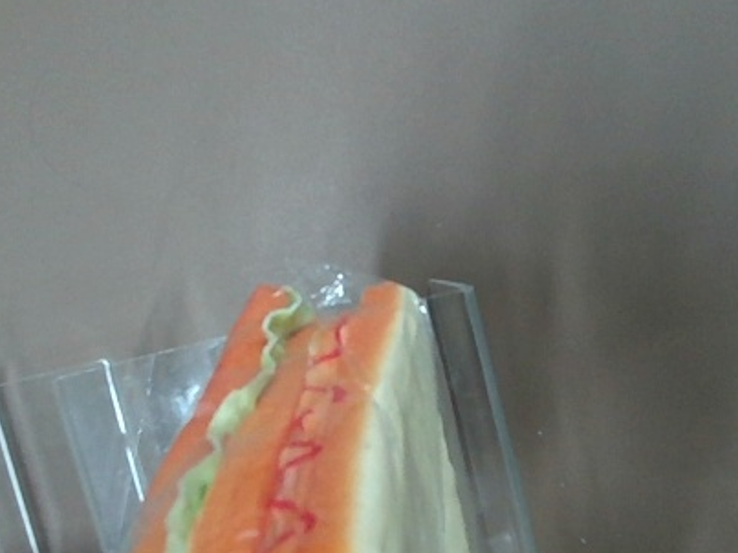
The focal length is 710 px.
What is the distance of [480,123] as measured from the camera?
1.149ft

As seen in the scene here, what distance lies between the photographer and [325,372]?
158 millimetres

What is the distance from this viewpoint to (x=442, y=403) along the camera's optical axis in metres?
0.349

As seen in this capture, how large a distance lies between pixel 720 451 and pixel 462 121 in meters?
0.210

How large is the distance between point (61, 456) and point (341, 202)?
0.646 ft

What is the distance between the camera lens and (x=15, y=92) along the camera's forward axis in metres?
0.362

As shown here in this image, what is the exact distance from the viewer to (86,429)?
0.362 metres

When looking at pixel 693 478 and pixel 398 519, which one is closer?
pixel 398 519

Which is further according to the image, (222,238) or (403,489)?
(222,238)

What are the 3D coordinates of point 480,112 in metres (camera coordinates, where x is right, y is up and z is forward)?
(0.055, 0.079, 0.350)

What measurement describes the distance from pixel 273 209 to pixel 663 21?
209 mm

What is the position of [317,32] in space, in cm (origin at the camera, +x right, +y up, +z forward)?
(-2.5, 11.8, 35.4)

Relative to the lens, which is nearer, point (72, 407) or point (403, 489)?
point (403, 489)

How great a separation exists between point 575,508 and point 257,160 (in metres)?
0.238

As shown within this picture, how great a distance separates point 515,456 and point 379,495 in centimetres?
24.5

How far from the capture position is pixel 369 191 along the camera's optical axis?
1.160 ft

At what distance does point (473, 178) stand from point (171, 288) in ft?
0.528

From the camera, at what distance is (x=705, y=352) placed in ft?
1.135

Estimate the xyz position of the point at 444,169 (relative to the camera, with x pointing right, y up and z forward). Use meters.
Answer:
(0.037, 0.052, 0.351)

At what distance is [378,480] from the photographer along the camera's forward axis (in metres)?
0.126

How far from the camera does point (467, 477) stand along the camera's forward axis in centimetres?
35.2
